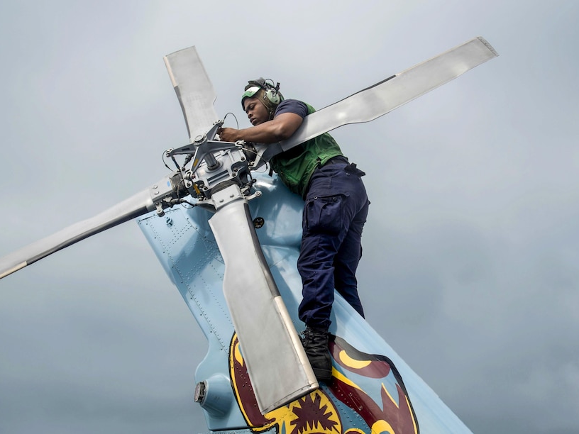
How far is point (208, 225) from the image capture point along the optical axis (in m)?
7.15

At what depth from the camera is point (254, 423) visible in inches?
229

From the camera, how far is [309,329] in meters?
5.27

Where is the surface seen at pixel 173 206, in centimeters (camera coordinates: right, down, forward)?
(-144, -14, 695)

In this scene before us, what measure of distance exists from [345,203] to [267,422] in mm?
2369

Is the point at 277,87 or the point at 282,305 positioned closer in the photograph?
the point at 282,305

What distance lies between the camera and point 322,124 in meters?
6.36

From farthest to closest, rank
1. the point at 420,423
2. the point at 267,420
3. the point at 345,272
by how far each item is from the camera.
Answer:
the point at 345,272 → the point at 267,420 → the point at 420,423

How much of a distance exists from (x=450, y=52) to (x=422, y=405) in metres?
4.08

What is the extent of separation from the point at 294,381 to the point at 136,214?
3.45m

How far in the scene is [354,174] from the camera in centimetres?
625

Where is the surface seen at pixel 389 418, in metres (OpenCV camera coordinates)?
(0.87, 1.74, 4.79)

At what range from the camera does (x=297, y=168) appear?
6.45 metres

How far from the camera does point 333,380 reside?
16.9 feet

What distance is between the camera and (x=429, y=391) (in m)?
4.88

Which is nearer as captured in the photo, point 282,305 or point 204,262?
point 282,305

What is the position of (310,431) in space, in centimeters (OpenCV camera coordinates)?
(20, 201, 522)

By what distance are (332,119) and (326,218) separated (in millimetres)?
1340

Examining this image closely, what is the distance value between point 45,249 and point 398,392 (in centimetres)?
456

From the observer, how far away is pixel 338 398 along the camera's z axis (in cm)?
512

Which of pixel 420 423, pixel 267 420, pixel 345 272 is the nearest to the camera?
pixel 420 423

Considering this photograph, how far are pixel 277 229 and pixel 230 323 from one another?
124 cm

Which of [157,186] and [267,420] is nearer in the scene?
[267,420]
